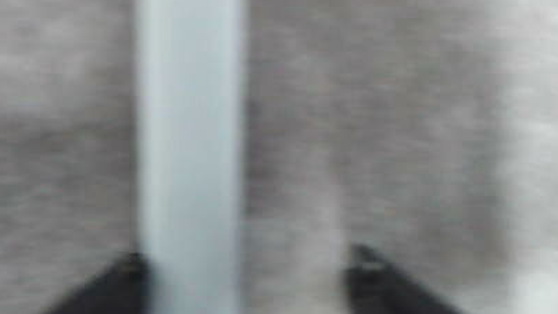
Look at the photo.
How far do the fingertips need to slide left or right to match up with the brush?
1.1 centimeters to the left
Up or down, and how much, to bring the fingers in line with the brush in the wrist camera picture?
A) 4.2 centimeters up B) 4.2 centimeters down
A
